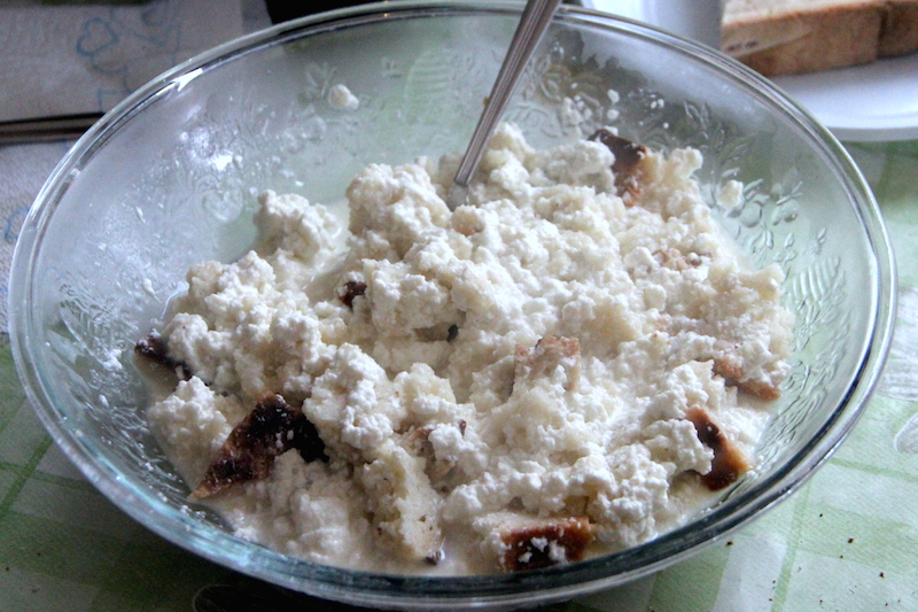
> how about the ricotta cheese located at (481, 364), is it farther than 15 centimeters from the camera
yes
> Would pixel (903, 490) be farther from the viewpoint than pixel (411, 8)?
no
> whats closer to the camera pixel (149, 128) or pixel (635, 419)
pixel (635, 419)
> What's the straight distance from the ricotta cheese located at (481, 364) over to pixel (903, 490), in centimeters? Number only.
12.3
